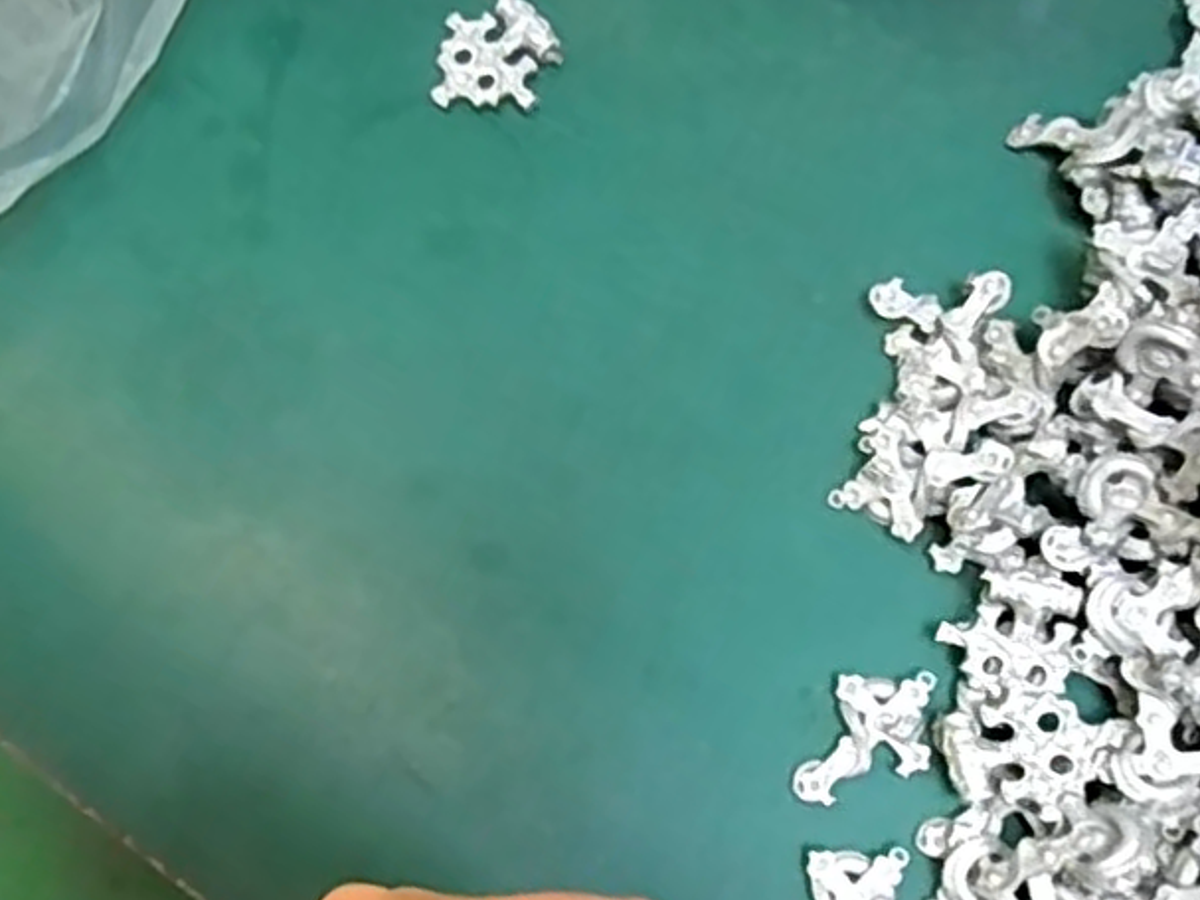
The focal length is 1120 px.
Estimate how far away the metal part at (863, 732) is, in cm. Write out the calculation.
Opposite edges: (797, 767), (929, 767)
Real span ≈ 3.9 cm
Span in pixels = 929 − 797 = 132 px
Distance from the camera = focal length × real span / span in pixels = 1120 × 3.9 / 132 = 33.1 cm
